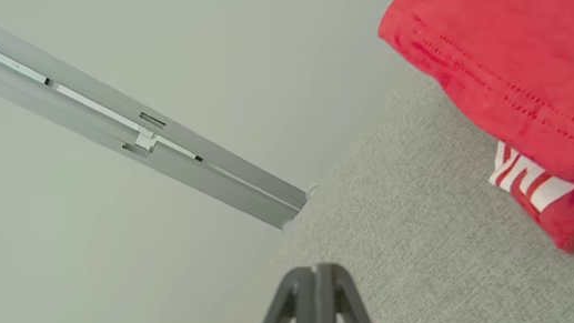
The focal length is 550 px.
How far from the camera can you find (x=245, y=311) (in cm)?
45.4

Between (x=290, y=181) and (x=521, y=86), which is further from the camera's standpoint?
(x=290, y=181)

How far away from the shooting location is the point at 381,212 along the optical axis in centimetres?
32.6

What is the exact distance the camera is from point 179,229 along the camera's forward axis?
0.850 meters

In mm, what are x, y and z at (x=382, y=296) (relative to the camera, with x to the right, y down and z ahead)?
(50, 71, 280)

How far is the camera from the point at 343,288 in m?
0.099

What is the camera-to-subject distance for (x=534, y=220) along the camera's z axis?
210 mm

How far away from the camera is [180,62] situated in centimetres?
74.2

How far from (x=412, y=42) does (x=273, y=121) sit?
544 millimetres

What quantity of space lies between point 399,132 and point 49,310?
29.82 inches

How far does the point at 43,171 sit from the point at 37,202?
0.177 feet

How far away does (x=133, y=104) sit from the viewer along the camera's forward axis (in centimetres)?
76.2

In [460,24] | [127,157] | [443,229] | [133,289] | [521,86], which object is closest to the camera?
[521,86]

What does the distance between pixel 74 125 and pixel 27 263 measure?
257mm

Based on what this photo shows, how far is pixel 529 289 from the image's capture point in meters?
0.203

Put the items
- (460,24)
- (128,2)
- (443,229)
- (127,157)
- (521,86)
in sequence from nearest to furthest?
(521,86) → (460,24) → (443,229) → (128,2) → (127,157)

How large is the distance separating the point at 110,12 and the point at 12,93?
0.176 meters

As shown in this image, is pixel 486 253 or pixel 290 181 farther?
pixel 290 181

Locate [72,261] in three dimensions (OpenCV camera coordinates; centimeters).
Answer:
(-34.1, 15.9, 86.1)

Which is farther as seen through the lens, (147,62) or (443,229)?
(147,62)

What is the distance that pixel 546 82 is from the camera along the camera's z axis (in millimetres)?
182

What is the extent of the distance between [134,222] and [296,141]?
27.9cm

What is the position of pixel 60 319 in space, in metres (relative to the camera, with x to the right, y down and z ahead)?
(-0.385, 0.267, 0.907)
